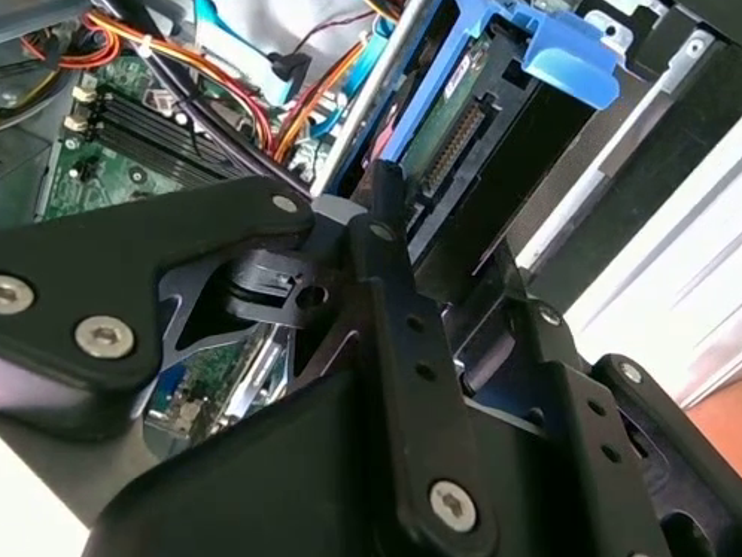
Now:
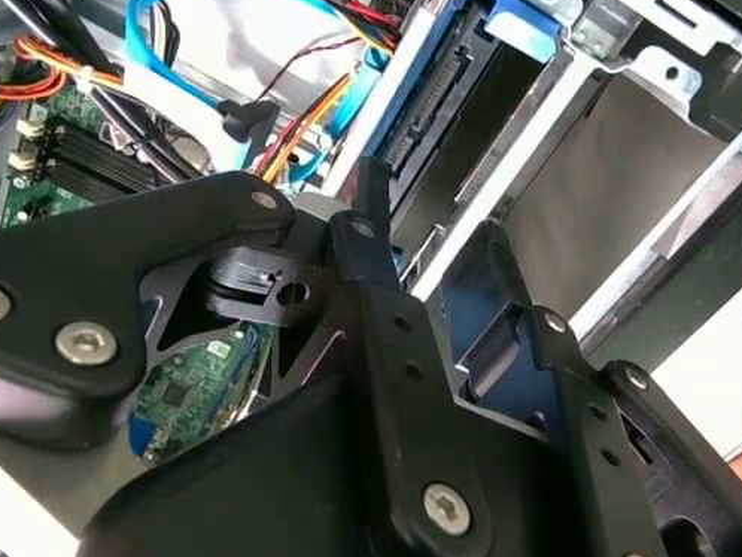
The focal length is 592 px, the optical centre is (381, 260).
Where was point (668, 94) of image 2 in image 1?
[609, 47]
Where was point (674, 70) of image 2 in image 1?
[612, 29]
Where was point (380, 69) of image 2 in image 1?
[387, 37]
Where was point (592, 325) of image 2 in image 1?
[554, 235]
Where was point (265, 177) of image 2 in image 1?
[290, 132]
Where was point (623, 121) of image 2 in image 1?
hidden
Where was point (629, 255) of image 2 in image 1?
[583, 174]
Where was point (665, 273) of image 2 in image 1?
[609, 187]
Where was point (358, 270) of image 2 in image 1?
moved
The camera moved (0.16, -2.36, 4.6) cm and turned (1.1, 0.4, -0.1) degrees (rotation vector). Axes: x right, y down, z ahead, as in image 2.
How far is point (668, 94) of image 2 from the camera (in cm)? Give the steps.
Match in image 1: (609, 47)
Lens distortion: small
Corrected for the turn = (609, 47) rotated by (-1.1, -0.4, 0.1) degrees = (603, 61)
Parallax in x = 603 - 668 = -65 px
Pixels from centre = 603 - 381 = 222 px
Depth = (focal length × move right - pixels from centre × move ahead) / parallax = (592 × 0.16 - 222 × 4.6) / (-65) = (94.72 - 1021.2) / (-65) = -926.48 / (-65) = 14.3 cm
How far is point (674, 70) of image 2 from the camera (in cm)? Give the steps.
Match in image 1: (612, 29)
Lens distortion: small
Corrected for the turn = (612, 29) rotated by (-1.1, -0.4, 0.1) degrees = (606, 43)
Parallax in x = 606 - 674 = -68 px
Pixels from centre = 606 - 381 = 225 px
Depth = (focal length × move right - pixels from centre × move ahead) / parallax = (592 × 0.16 - 225 × 4.6) / (-68) = (94.72 - 1035) / (-68) = -940.28 / (-68) = 13.8 cm
